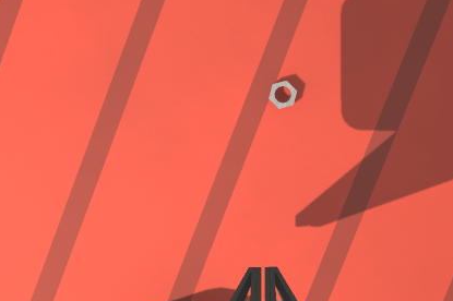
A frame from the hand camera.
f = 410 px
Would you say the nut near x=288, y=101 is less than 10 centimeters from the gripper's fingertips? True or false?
True
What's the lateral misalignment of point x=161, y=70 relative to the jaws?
4.0 centimeters to the left
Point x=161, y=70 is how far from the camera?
15.8 centimeters
